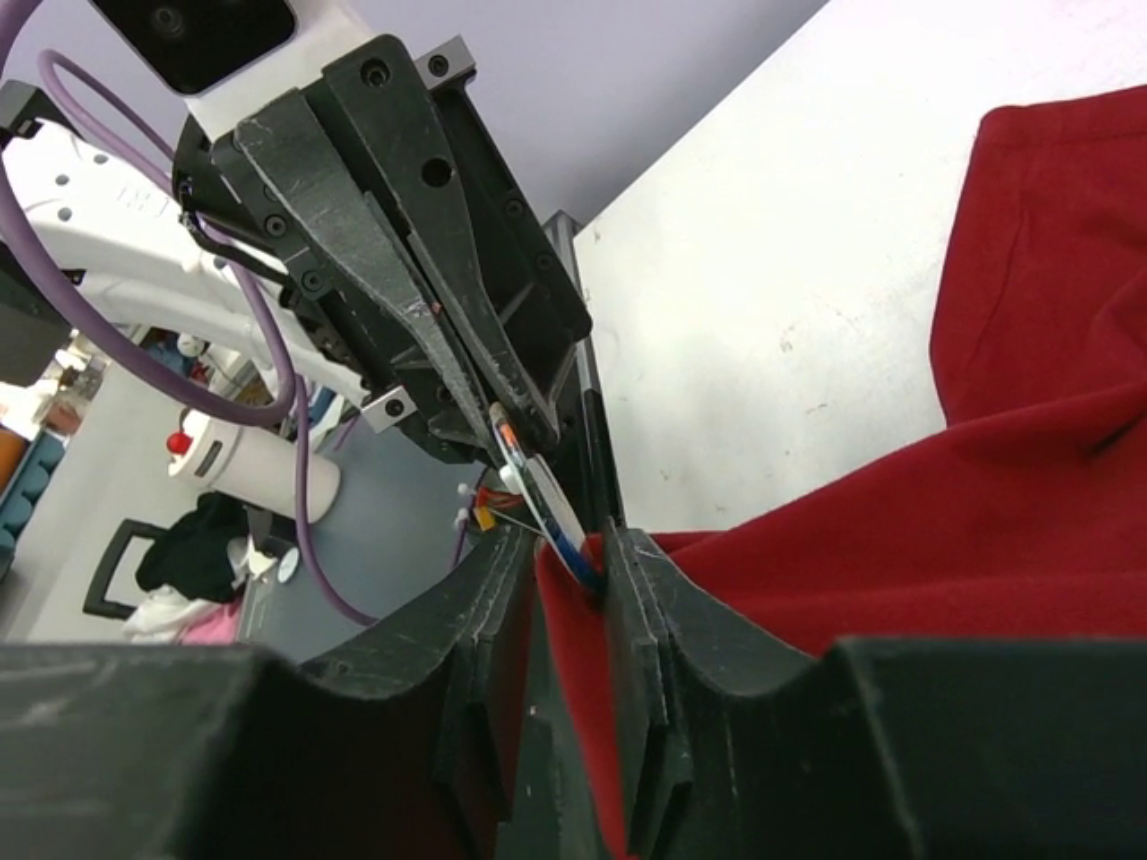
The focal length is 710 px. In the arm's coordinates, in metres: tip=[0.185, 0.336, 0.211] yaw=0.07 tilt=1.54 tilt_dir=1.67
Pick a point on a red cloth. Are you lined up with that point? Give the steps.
Red cloth: pixel (1000, 527)
Going straight down, the gripper lands at: (555, 516)
Offset right in the image ≈ 0.053 m
Offset up in the image ≈ 0.047 m
Image right, in the arm's axes = (cos(yaw), sin(yaw)) = (cos(0.07), sin(0.07)) = (0.998, 0.070)
Image up, in the arm's axes = (-sin(yaw), cos(yaw)) = (-0.070, 0.998)
Move = offset right * image right + offset up * image up = 0.053 * (0.998, 0.070) + 0.047 * (-0.070, 0.998) = (0.050, 0.051) m
New position = tip + move = (0.185, 0.336) + (0.050, 0.051) = (0.235, 0.387) m
Distance to move = sqrt(0.050^2 + 0.051^2) = 0.071 m
Lined up (within 0.02 m)? 0.071 >= 0.02, so no
